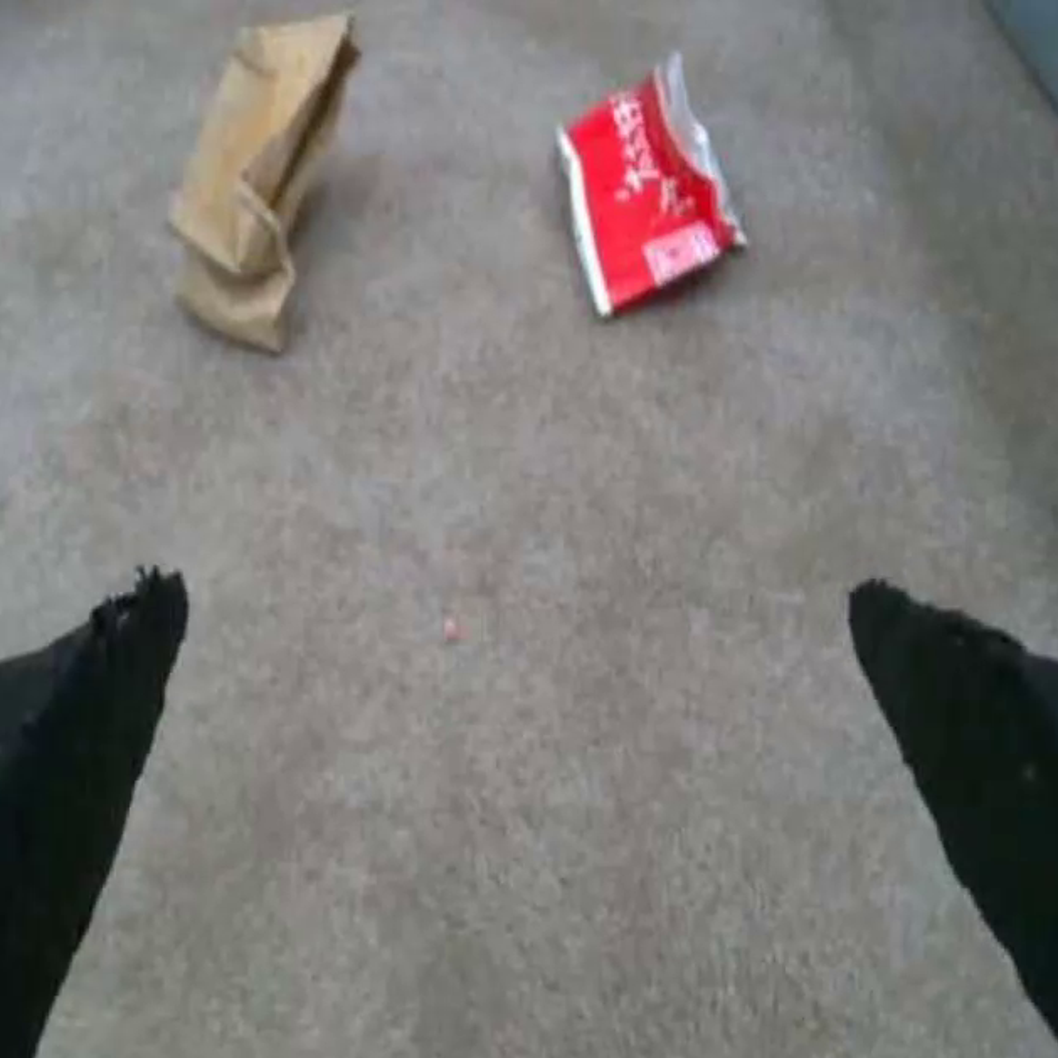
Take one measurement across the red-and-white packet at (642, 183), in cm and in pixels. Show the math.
Real size ≈ 9.0 cm
Edge pixels: (572, 209), (713, 158)
Size in the image = sqrt((713 - 572)^2 + (209 - 158)^2) = 150 px
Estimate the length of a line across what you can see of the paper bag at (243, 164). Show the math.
Real size ≈ 6.7 cm
Edge pixels: (196, 152), (311, 182)
Size in the image = sqrt((311 - 196)^2 + (182 - 152)^2) = 119 px
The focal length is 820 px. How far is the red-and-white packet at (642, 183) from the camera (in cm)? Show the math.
Distance = focal length * real size / size in the image = 820 * 9.0 / 150 = 49.2 cm
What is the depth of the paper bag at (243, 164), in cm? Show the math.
Distance = focal length * real size / size in the image = 820 * 6.7 / 119 = 46.2 cm
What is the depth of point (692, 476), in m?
0.402
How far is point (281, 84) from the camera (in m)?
0.483
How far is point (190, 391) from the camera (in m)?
0.458
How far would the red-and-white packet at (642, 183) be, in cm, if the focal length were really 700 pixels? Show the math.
Distance = focal length * real size / size in the image = 700 * 9.0 / 150 = 42.0 cm
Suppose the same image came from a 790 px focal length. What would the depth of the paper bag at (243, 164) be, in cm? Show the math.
Distance = focal length * real size / size in the image = 790 * 6.7 / 119 = 44.5 cm
